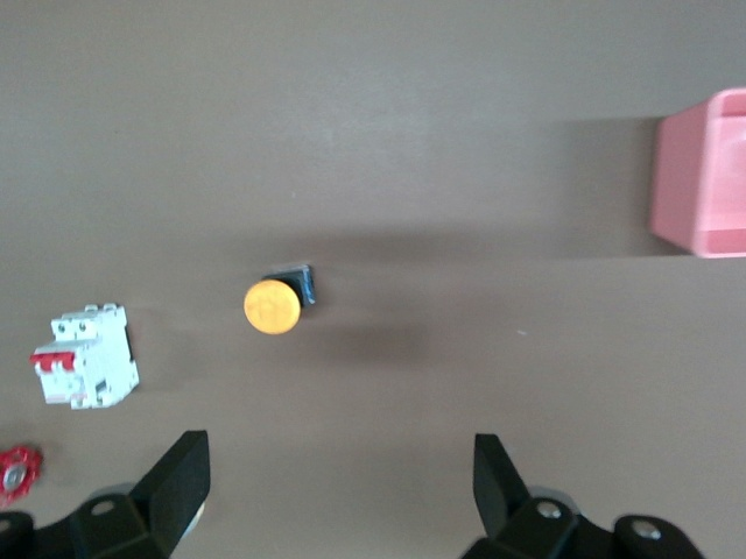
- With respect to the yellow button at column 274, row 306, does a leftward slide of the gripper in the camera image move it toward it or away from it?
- toward it
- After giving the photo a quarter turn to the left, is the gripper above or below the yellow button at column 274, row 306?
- above
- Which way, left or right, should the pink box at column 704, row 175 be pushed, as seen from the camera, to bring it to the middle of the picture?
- left
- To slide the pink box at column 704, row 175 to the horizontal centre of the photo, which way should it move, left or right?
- left
